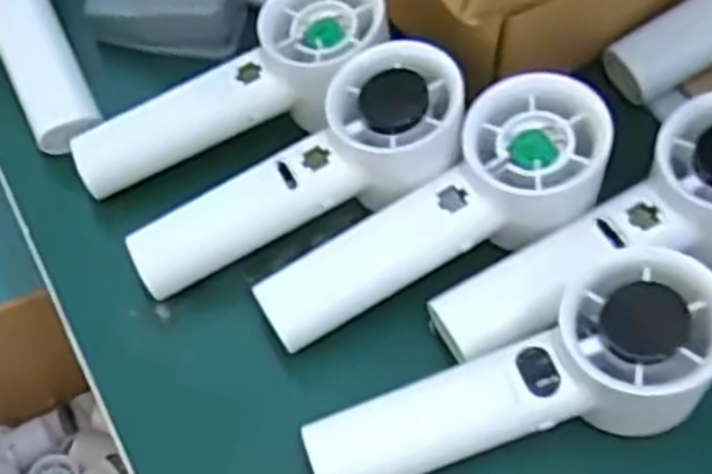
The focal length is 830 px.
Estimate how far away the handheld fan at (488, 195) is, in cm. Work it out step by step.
Edges: (254, 298), (609, 109)
Physical size ≈ 16.8 cm
Apparent size = √((609 - 254)² + (298 - 109)²) = 402 px
Distance = focal length · physical size / apparent size = 830 · 16.8 / 402 = 34.7 cm
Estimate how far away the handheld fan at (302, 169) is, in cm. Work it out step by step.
Edges: (134, 265), (463, 78)
Physical size ≈ 16.6 cm
Apparent size = √((463 - 134)² + (265 - 78)²) = 378 px
Distance = focal length · physical size / apparent size = 830 · 16.6 / 378 = 36.4 cm
